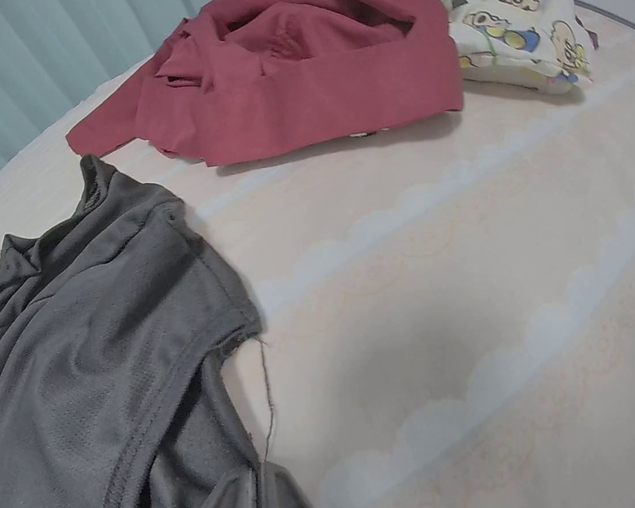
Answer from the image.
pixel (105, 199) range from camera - 16.9 cm
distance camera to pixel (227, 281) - 11.8 cm
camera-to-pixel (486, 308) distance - 10.1 cm
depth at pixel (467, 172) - 14.6 cm
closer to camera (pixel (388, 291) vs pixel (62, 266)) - Pixel (388, 291)
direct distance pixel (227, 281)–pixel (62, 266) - 12.7 cm
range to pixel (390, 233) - 12.8 cm
